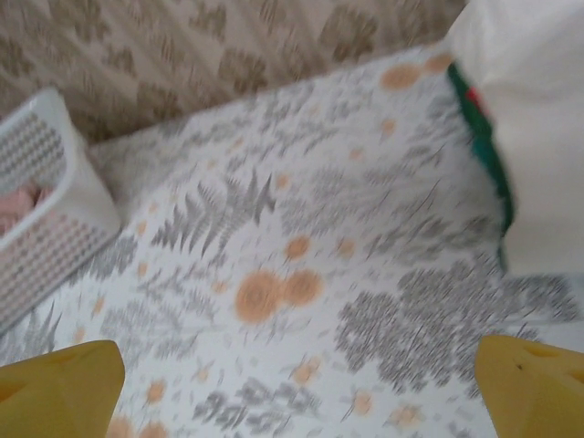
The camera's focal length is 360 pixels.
> Would the green tee near (483, 137) survive a crop that discards the left half of the image?
yes
> Suppose someone pokes the cream tee near (538, 109) so it slides left in the picture; does it go toward the centre or away from the centre of the frame?
toward the centre
